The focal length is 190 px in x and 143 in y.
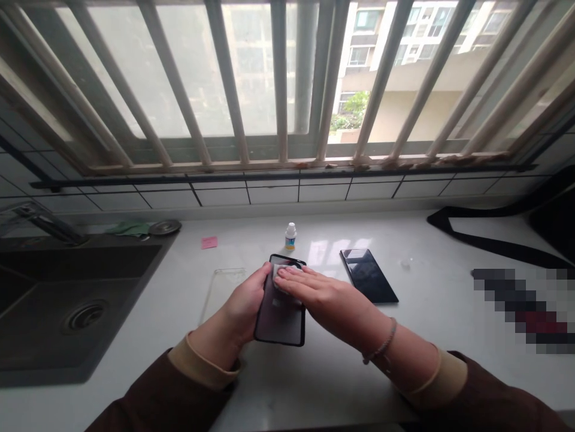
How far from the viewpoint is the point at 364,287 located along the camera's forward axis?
1.304ft

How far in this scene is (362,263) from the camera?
448mm

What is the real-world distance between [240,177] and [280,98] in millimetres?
248

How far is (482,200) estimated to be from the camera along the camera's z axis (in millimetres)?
639

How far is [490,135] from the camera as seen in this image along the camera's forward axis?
511 mm

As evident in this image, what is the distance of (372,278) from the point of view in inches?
16.31

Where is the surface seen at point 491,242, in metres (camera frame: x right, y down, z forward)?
(0.522, 0.092, 0.507)

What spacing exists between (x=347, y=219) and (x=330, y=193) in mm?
118

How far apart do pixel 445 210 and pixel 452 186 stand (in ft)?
0.334

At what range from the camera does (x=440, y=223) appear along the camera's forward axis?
59.4cm

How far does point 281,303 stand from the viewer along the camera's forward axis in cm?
29.9

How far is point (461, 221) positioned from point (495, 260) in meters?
0.149

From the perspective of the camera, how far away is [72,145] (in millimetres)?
438

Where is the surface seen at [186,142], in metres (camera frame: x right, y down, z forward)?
(-0.243, -0.235, 0.455)

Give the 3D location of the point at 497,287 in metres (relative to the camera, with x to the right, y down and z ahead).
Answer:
(0.417, 0.191, 0.393)

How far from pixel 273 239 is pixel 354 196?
1.189 ft

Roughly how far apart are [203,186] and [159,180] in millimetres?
114

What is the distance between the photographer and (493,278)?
1.312 ft
